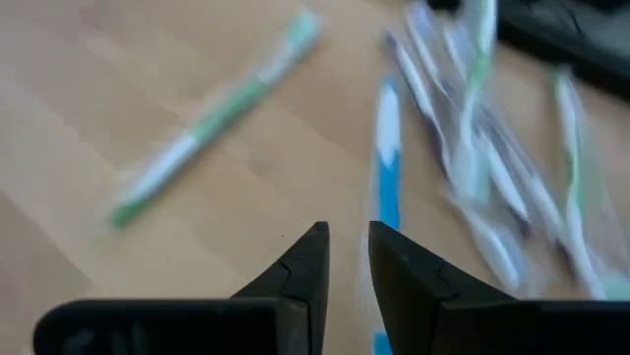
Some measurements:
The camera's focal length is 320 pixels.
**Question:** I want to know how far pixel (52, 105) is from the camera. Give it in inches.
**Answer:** 7.8

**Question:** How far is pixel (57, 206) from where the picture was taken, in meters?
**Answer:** 0.168

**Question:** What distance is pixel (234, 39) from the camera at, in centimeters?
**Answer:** 23.2

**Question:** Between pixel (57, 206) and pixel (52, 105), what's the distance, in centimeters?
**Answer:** 7.4

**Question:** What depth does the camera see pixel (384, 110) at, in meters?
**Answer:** 0.203

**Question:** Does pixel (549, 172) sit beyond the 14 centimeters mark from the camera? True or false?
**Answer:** True

